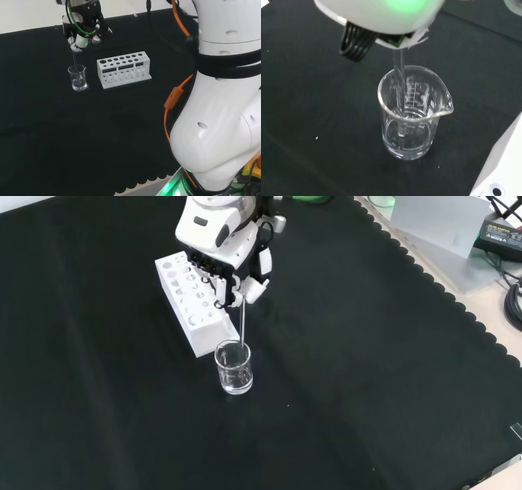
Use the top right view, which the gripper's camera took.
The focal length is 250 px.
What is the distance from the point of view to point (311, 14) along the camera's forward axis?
1.510 ft

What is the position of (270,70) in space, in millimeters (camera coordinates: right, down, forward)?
(-187, -43, 383)

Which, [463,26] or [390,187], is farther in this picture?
[463,26]

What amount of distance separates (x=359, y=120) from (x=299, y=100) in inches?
3.59

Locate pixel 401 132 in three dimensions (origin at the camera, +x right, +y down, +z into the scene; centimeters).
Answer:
(0.9, 3.5, 24.9)

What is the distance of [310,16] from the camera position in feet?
1.498

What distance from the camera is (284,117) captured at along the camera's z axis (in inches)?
13.28

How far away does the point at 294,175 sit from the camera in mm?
292

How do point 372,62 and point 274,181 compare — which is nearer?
point 274,181

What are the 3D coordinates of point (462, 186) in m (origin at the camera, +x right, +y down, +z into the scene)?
(0.079, 0.101, 0.286)

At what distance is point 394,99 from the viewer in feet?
0.947

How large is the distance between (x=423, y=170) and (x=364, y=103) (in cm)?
12.1

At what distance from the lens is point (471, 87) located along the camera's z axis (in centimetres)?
36.7

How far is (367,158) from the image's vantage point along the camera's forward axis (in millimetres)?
305

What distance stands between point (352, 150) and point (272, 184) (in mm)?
97

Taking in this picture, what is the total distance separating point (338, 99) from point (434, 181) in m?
0.169

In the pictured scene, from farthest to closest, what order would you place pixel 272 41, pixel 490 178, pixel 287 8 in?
1. pixel 287 8
2. pixel 272 41
3. pixel 490 178

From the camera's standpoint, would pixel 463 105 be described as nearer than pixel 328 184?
No

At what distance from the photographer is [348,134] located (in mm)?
323

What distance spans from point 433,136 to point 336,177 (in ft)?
0.404

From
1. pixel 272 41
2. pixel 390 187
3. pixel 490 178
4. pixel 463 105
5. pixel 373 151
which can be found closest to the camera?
pixel 490 178

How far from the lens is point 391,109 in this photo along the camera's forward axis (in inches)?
11.73

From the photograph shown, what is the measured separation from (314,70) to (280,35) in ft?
0.344
